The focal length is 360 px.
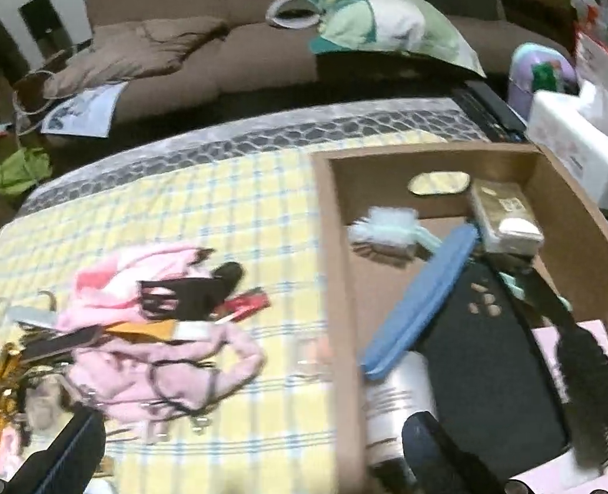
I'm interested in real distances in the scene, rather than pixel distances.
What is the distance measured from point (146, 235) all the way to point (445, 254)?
32.3 cm

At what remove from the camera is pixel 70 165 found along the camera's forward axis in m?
1.033

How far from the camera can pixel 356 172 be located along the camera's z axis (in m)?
0.310

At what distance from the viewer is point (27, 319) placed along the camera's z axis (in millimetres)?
314

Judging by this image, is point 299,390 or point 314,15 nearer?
point 299,390

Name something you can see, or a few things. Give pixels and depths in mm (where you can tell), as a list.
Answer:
- white tissue box [586,150]
- black brush [604,391]
- blue file [421,303]: 226 mm
- white-green brush [380,229]: 311 mm

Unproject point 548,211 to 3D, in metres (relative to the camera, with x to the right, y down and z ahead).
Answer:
(0.232, -0.043, 0.287)

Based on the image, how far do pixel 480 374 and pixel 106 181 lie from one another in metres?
0.566

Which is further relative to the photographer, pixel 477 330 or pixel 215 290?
pixel 215 290

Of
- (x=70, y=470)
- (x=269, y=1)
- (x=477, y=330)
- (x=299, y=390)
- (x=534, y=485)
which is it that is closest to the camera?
(x=70, y=470)

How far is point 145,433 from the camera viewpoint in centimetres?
22.6

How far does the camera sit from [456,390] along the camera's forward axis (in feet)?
0.666

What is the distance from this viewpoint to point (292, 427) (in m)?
0.232

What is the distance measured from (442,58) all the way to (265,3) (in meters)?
0.776

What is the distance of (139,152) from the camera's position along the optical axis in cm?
56.5

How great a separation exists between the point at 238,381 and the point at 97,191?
41.6cm

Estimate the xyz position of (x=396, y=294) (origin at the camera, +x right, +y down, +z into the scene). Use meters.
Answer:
(0.079, 0.038, 0.300)

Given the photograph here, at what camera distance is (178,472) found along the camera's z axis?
21.2 centimetres
